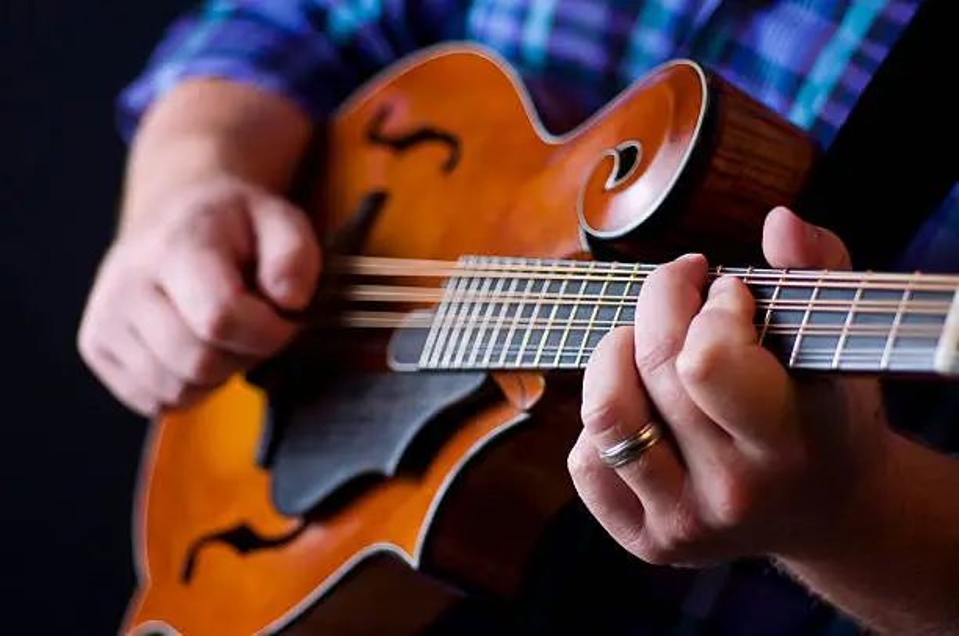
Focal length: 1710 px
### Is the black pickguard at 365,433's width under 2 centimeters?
no

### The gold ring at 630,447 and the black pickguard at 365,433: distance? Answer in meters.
It's about 0.192 meters.

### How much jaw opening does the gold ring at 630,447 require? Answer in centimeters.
I'd estimate 0.6 centimeters.

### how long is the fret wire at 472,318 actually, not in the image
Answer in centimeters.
Roughly 3.8 centimeters.

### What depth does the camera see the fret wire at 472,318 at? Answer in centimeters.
Its depth is about 58.7 centimeters.

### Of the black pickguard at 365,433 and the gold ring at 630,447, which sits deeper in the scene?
The black pickguard is farther.

